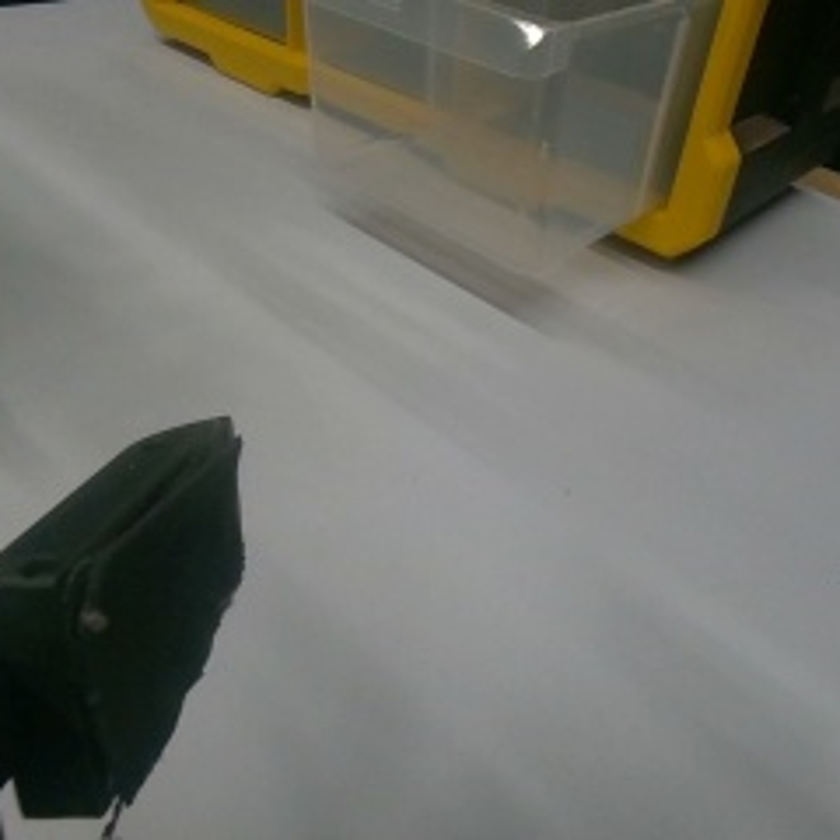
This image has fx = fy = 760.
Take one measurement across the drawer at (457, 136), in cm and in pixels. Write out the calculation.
Actual span ≈ 12.9 cm
Edge pixels: (316, 136), (663, 136)
Apparent span = 663 - 316 = 347 px
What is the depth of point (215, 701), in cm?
15.7
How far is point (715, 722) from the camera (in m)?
0.16
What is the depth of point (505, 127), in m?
0.23
